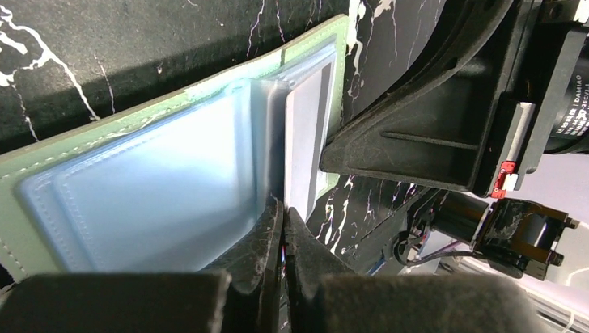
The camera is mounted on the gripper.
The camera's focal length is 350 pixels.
Measured from the camera, the spot at pixel x=480, y=94 is 17.6 cm away.
The actual distance between the spot at pixel x=44, y=128 and the spot at pixel x=347, y=23 is close to 14.1 cm.
For the spot at pixel x=209, y=5 versus the spot at pixel x=277, y=189, closer to the camera is the spot at pixel x=209, y=5.
Of the spot at pixel x=347, y=23 and the spot at pixel x=44, y=128, the more distant from the viewpoint is the spot at pixel x=347, y=23.
Out of the spot at pixel x=186, y=250 and the spot at pixel x=131, y=185, the one further from the camera is the spot at pixel x=186, y=250.
Measured in 3D, the distance from the spot at pixel x=209, y=5 to the spot at pixel x=186, y=250 is 9.0 cm.
Measured point to point, the spot at pixel x=277, y=189 and the spot at pixel x=480, y=94 are 11.3 cm apart.
